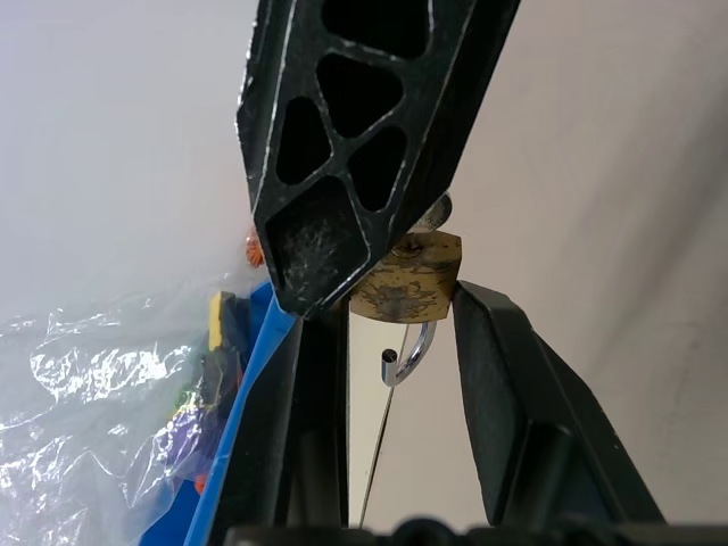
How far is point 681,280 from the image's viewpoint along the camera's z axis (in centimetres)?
15.2

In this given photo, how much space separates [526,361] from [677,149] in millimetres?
157

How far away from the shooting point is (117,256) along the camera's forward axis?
0.584 metres

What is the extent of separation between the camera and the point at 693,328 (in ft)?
0.467

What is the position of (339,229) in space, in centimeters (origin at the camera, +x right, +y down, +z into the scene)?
(-0.3, -0.6, 6.4)

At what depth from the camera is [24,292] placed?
1.740 ft

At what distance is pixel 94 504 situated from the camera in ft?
1.407

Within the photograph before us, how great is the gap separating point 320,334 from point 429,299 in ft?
0.112

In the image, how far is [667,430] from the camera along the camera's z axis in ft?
0.451

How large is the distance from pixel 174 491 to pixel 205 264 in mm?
298

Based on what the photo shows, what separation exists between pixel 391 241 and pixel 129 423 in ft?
1.552

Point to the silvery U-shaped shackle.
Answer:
(415,354)

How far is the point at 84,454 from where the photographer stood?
43.7cm

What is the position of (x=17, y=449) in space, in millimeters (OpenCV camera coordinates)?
(-342, 175, 439)

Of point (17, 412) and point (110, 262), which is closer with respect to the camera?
point (17, 412)

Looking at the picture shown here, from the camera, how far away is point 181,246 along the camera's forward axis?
61.6cm

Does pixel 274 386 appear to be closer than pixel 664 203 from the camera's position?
Yes

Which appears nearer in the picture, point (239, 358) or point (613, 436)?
point (613, 436)
